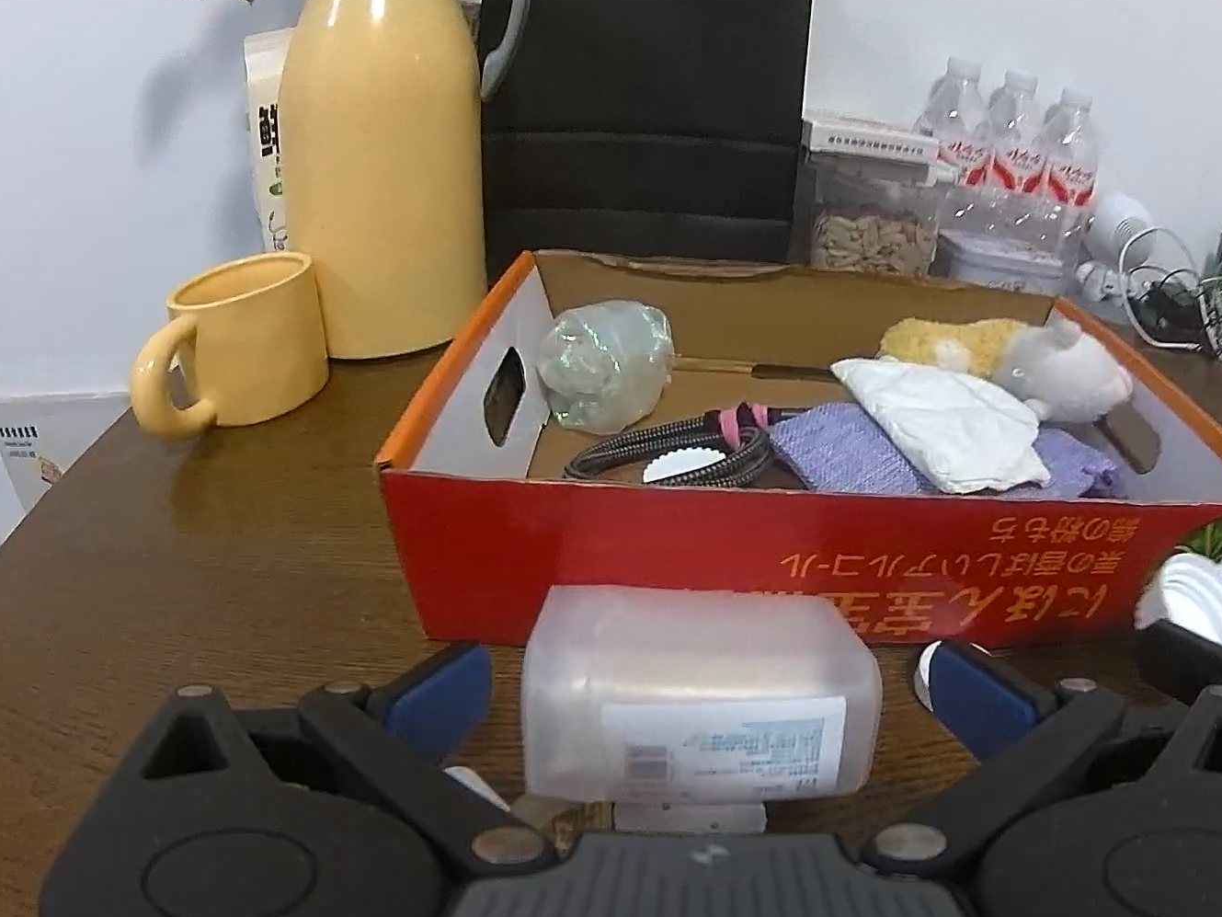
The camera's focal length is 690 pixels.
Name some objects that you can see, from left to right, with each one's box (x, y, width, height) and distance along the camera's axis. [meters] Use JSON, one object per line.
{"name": "yellow mug", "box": [130, 252, 198, 187], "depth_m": 0.304}
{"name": "translucent plastic container", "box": [521, 587, 360, 217], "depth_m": 0.142}
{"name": "purple cloth", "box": [770, 402, 169, 94], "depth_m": 0.264}
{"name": "translucent plastic container", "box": [810, 156, 135, 120], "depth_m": 0.503}
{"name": "white folded cloth", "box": [831, 358, 217, 135], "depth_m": 0.263}
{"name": "plush toy", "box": [879, 318, 146, 60], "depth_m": 0.338}
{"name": "clear plastic water bottle", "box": [916, 57, 76, 129], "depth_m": 0.545}
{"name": "translucent plastic container", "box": [932, 231, 134, 65], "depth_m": 0.517}
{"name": "clear plastic water bottle", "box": [988, 71, 58, 127], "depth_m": 0.549}
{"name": "plush toy", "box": [991, 316, 142, 107], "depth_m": 0.288}
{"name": "purple cloth", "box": [995, 427, 126, 73], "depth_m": 0.272}
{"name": "clear plastic water bottle", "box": [1042, 87, 59, 124], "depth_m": 0.550}

